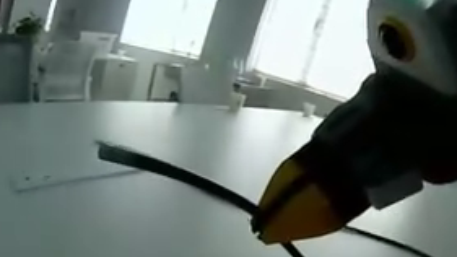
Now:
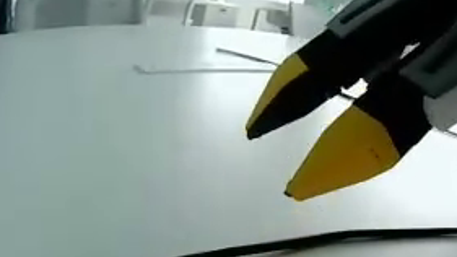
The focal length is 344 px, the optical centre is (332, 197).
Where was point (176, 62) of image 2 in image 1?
[52, 167]
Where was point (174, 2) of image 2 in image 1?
[75, 59]
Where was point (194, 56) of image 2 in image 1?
[71, 154]
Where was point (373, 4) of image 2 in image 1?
moved
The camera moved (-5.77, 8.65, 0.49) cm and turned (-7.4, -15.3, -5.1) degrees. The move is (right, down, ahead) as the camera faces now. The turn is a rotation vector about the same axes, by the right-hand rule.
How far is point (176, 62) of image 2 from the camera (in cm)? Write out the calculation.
Match in image 1: (52, 167)
Lens distortion: too large to triangulate
Estimated depth ≈ 52.3 cm
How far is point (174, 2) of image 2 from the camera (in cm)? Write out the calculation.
Match in image 1: (75, 59)
Lens distortion: too large to triangulate
Estimated depth ≈ 255.1 cm
